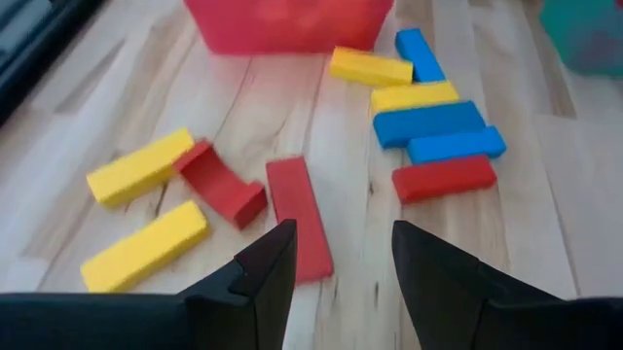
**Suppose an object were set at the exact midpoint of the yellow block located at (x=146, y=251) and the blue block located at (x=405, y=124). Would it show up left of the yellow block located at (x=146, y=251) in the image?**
no

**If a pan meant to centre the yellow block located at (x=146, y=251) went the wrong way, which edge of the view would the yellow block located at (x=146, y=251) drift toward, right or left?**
left

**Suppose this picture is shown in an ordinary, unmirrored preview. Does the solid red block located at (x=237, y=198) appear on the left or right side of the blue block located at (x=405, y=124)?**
left

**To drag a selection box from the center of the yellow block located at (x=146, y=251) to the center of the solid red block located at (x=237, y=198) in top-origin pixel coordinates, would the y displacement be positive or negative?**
negative

